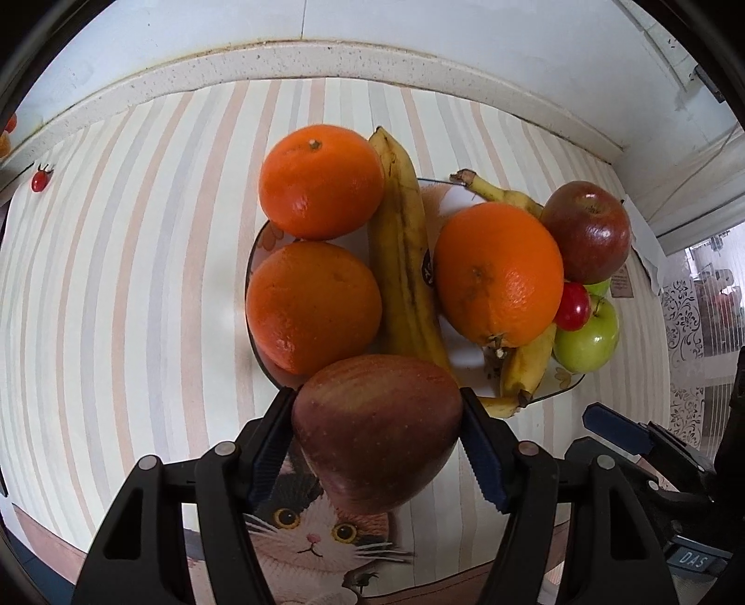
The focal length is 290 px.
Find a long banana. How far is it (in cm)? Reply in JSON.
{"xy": [406, 279], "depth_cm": 13.9}
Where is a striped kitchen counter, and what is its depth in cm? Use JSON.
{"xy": [139, 302], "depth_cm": 14.7}
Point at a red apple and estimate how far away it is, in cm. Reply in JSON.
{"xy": [376, 428], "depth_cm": 8.3}
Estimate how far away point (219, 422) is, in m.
0.15
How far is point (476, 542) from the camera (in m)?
0.16
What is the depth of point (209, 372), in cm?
15.2
